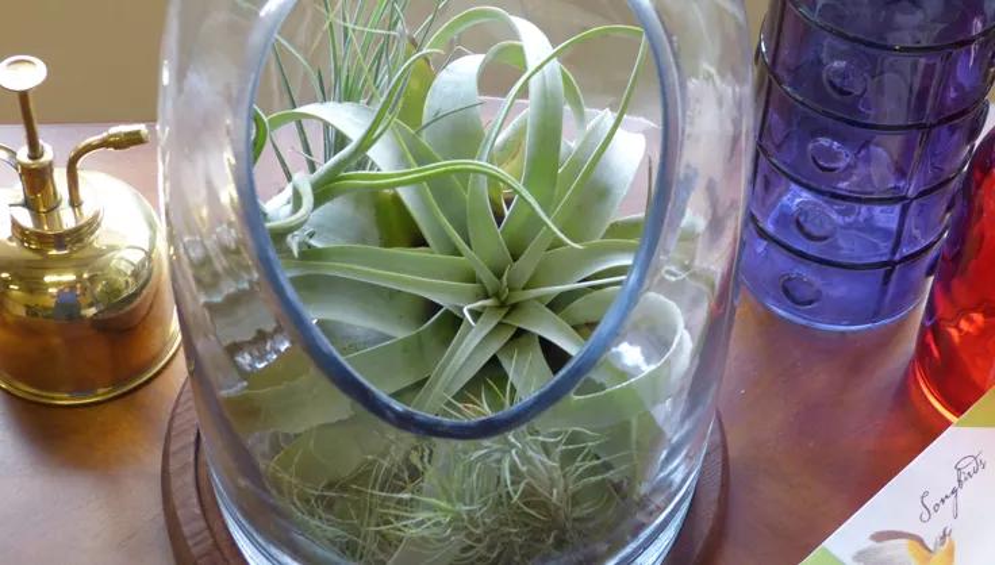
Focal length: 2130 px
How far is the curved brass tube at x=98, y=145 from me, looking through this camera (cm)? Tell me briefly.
It's about 84.6 centimeters away.
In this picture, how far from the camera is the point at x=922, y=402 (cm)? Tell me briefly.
90.0 centimeters, roughly.
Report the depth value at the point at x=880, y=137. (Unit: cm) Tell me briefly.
Close to 89.8 centimeters.
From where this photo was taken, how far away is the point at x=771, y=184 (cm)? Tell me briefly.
It's about 93.6 centimeters away.
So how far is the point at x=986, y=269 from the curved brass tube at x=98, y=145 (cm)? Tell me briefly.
Around 36.2 centimeters.
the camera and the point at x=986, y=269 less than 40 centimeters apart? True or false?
false
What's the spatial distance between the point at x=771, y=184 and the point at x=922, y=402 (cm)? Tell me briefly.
Roughly 11.6 centimeters.
